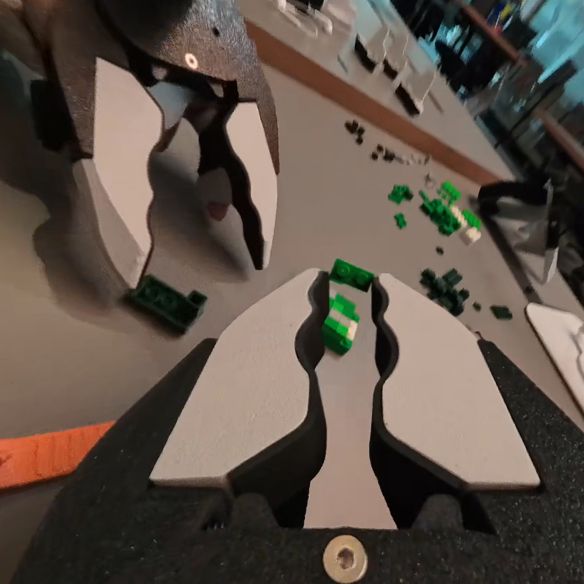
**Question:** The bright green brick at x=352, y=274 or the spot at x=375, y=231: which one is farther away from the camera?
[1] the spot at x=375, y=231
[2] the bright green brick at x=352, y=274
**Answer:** 1

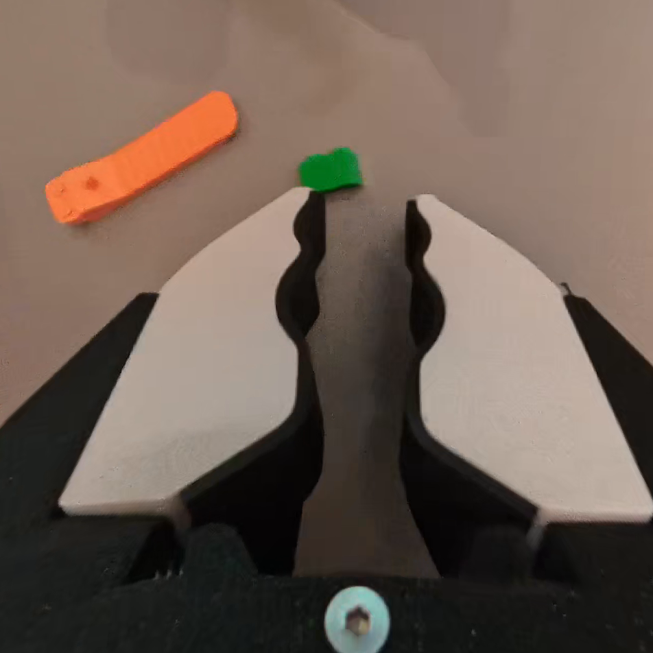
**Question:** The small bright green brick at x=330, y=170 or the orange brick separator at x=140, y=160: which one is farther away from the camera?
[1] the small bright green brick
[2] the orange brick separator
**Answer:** 2

